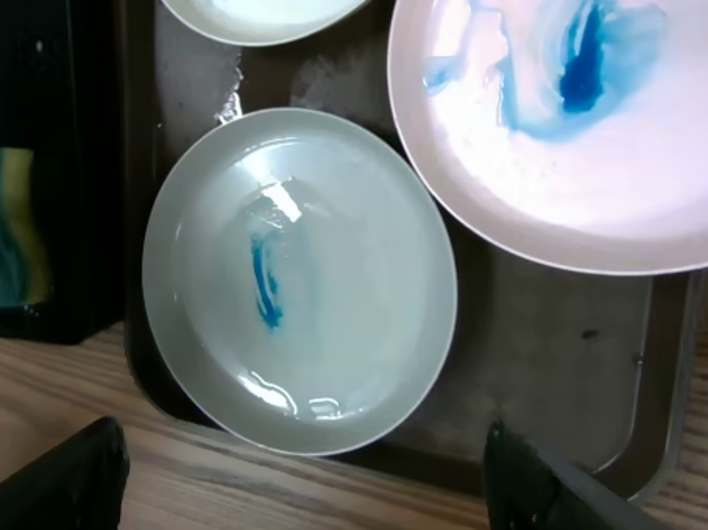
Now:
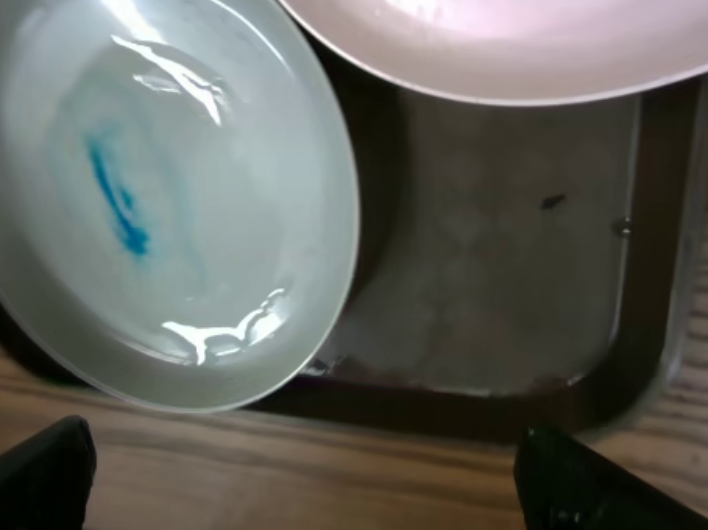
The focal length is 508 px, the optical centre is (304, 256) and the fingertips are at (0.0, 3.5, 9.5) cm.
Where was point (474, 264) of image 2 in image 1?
[529, 370]
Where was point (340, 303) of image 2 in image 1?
[430, 383]
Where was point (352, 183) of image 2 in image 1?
[454, 297]
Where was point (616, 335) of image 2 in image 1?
[631, 438]
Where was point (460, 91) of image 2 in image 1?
[534, 255]
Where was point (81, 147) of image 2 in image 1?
[248, 242]
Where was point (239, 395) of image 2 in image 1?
[328, 446]
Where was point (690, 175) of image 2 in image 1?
[683, 328]
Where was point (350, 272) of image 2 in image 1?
[442, 360]
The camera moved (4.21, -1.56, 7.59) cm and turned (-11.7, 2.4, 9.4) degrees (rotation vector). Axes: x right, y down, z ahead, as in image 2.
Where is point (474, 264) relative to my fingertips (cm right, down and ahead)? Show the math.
Match in image 1: (529, 370)
Lens distortion: small
Without the rotation = (529, 370) rotated by (11.7, -2.4, -9.4) degrees = (507, 229)
Disparity in y = 229 - 264 = -35 px
Pixels from centre = 229 - 256 = -27 px
Depth = (focal length * move down - pixels from centre * move ahead) / disparity = (508 * (-1.56) - (-27) * 7.59) / (-35) = (-792.48 - (-204.93)) / (-35) = -587.55 / (-35) = 16.8 cm
Right of the camera = (x - centre x) * depth / focal length = (474 - 304) * 16.8 / 508 = 5.6 cm
Down from the camera = (y - centre y) * depth / focal length = (264 - 256) * 16.8 / 508 = 0.3 cm
Offset = (right, down, depth) - fingertips = (5.6, 0.3, 16.8) - (0.0, 3.5, 9.5) = (5.6, -3.2, 7.3) cm
Would the fingertips close on that exact spot? no
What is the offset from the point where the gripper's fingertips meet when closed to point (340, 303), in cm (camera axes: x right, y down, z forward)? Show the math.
Match in image 1: (430, 383)
Lens distortion: small
Without the rotation = (430, 383) rotated by (11.7, -2.4, -9.4) degrees = (415, 257)
Disparity in x = 415 - 340 = 75 px
Pixels from centre = 415 - 304 = 111 px
Depth = (focal length * move right - pixels from centre * move ahead) / disparity = (508 * 4.21 - 111 * 7.59) / 75 = (2138.68 - 842.49) / 75 = 1296.19 / 75 = 17.3 cm
Right of the camera = (x - centre x) * depth / focal length = (340 - 304) * 17.3 / 508 = 1.2 cm
Down from the camera = (y - centre y) * depth / focal length = (303 - 256) * 17.3 / 508 = 1.6 cm
Offset = (right, down, depth) - fingertips = (1.2, 1.6, 17.3) - (0.0, 3.5, 9.5) = (1.2, -1.9, 7.8) cm
Would the fingertips close on that exact spot? no
